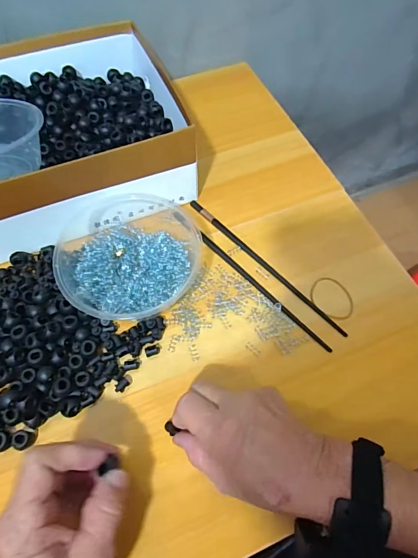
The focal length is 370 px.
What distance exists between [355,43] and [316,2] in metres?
0.127

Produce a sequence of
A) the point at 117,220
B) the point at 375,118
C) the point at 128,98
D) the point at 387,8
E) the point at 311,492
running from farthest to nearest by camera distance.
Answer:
1. the point at 375,118
2. the point at 387,8
3. the point at 128,98
4. the point at 117,220
5. the point at 311,492

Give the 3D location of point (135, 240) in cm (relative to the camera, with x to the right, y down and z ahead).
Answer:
(-8.2, -4.3, 41.4)

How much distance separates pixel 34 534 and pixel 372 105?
0.927 m

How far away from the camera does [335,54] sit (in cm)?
66.5

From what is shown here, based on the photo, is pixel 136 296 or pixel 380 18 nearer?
pixel 136 296

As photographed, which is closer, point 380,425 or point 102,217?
point 380,425

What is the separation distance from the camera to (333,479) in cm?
25.9

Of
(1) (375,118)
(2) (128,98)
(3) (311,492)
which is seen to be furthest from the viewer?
(1) (375,118)

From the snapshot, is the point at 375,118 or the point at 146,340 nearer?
the point at 146,340

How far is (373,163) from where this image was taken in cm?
104.1

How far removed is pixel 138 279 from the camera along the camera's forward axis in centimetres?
38.5

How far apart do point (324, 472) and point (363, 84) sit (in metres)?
0.758

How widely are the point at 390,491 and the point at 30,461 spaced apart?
9.54 inches

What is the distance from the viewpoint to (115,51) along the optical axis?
0.493 m

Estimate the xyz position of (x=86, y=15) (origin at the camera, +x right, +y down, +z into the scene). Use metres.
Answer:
(-0.156, -0.336, 0.472)

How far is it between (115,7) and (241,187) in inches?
11.31

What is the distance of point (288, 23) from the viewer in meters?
0.595

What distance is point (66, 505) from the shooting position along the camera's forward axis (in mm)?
282

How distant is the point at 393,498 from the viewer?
0.250 metres

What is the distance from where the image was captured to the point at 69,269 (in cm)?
38.1

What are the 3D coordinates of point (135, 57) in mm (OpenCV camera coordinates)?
(-100, -300, 501)

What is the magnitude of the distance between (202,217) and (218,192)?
1.83 inches
